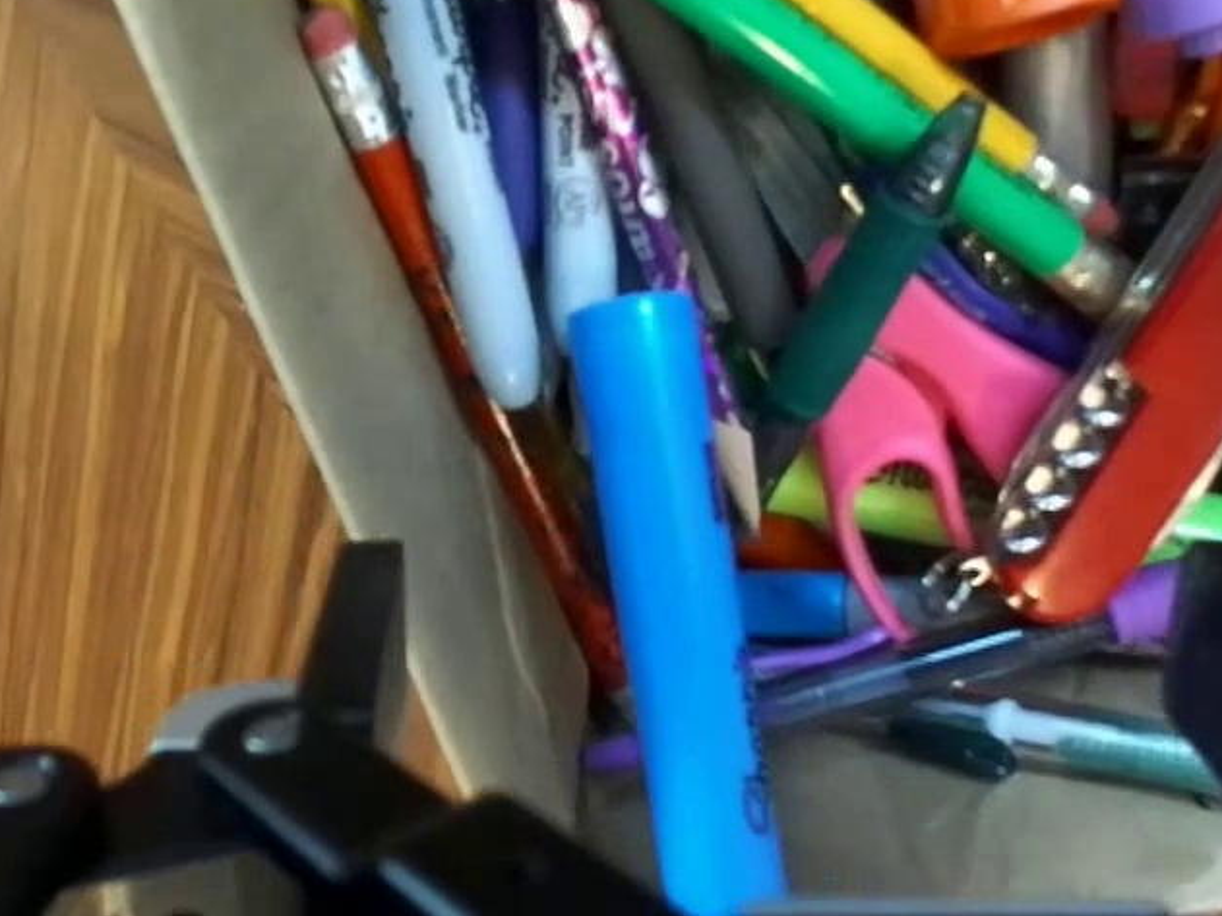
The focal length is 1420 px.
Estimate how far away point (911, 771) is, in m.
0.24
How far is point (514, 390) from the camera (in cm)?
21.3
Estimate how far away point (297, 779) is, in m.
0.11
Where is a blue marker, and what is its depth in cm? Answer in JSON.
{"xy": [638, 332], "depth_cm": 19.1}
